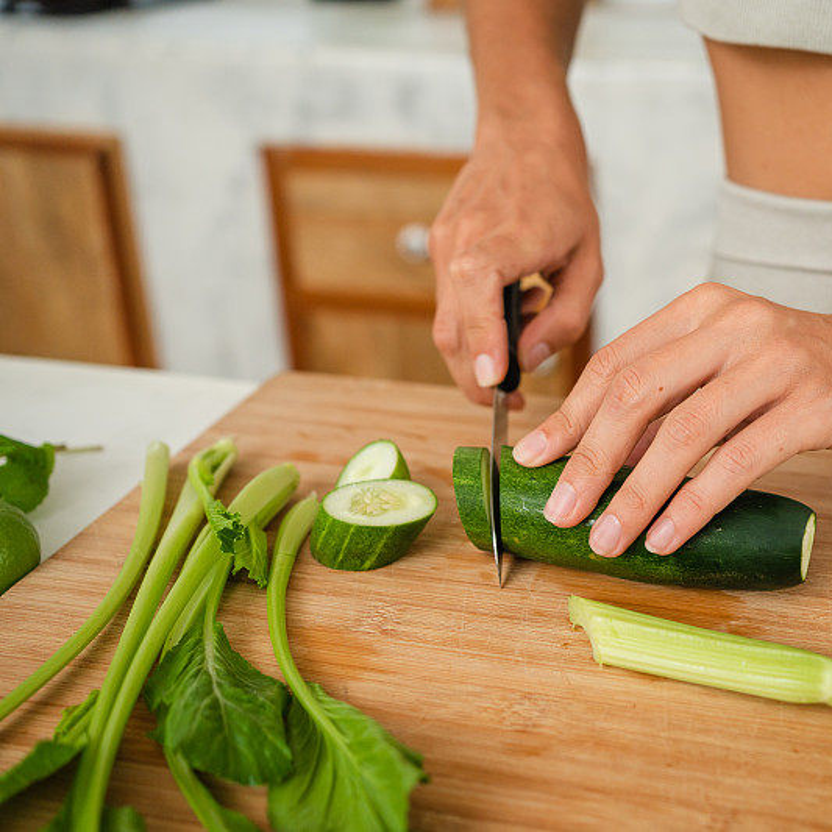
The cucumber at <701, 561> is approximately 44mm in width.
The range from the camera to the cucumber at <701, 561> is 593mm.
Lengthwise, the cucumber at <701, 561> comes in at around 143mm.
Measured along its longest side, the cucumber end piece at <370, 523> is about 56mm.
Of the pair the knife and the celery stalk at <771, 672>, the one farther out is the knife.
